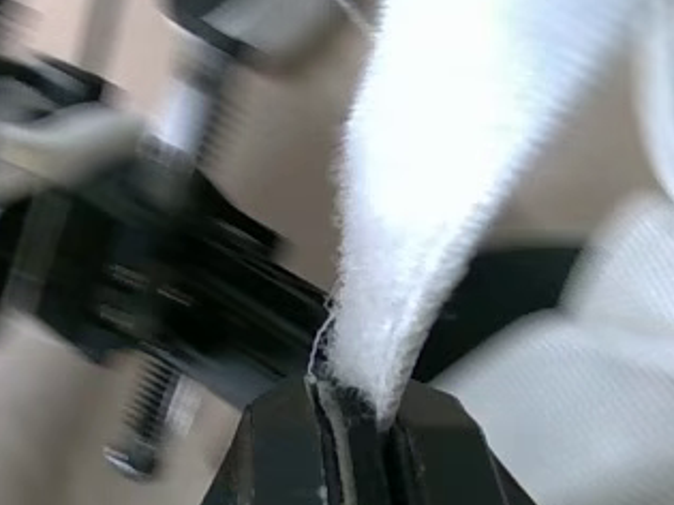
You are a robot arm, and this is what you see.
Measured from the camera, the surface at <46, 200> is 15.6 centimeters away.
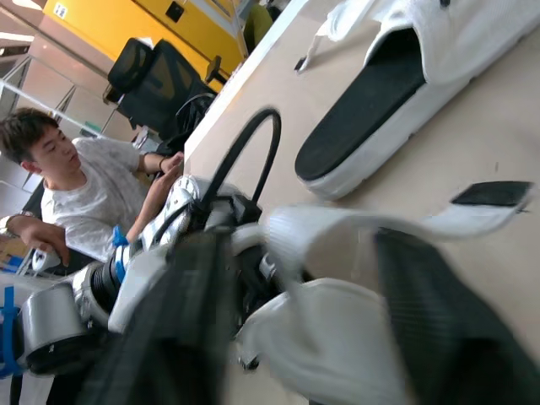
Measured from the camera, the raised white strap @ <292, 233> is 8.9 centimeters away.
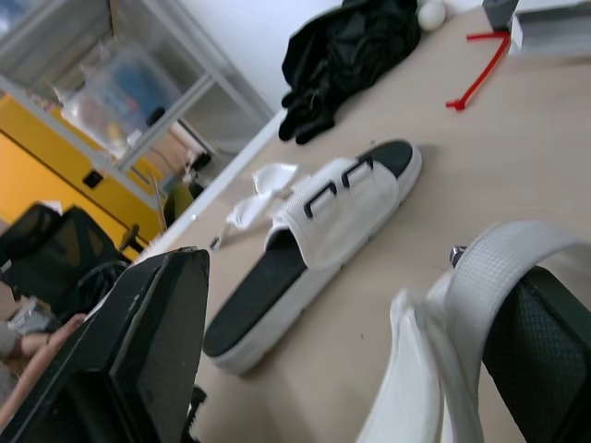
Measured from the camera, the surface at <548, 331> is 6.4 centimeters away.
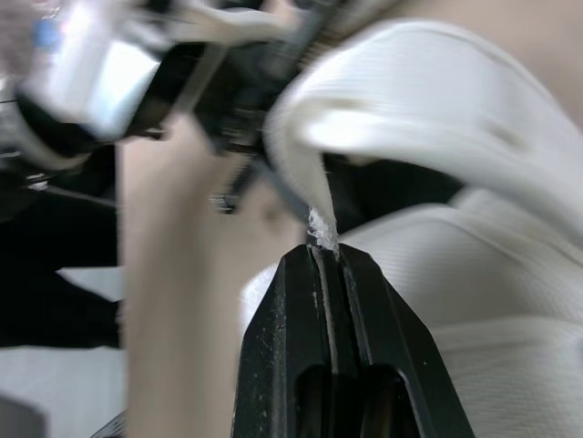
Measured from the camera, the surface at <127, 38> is 10.4 centimeters away.
